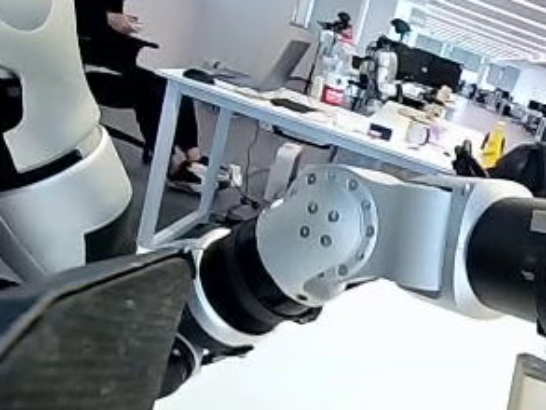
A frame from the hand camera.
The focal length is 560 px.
pixel (13, 4) camera depth = 0.282 meters
which farther pixel (181, 289) vs pixel (494, 287) = Pixel (494, 287)
distance camera to pixel (58, 319) = 0.079 meters
additional distance pixel (390, 209) beyond pixel (537, 250) = 0.058 meters
depth to pixel (25, 409) = 0.077 meters
pixel (58, 319) ↔ pixel (390, 209) distance = 0.198 meters
